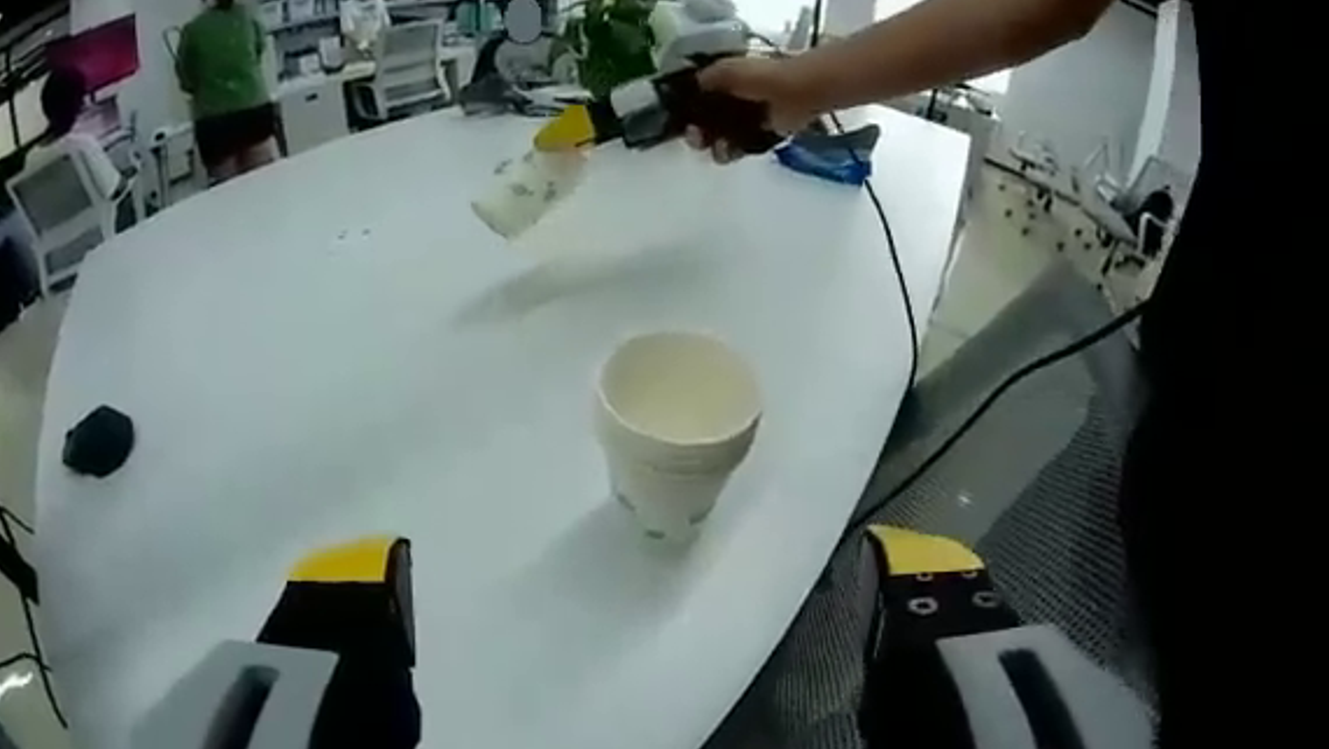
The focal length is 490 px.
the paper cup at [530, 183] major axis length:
0.084 meters
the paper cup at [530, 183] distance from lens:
0.378 meters
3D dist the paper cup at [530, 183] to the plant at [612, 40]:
0.503 meters
